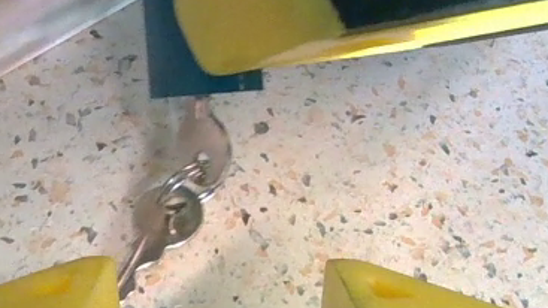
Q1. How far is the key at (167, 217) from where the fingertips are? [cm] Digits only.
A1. 3.0

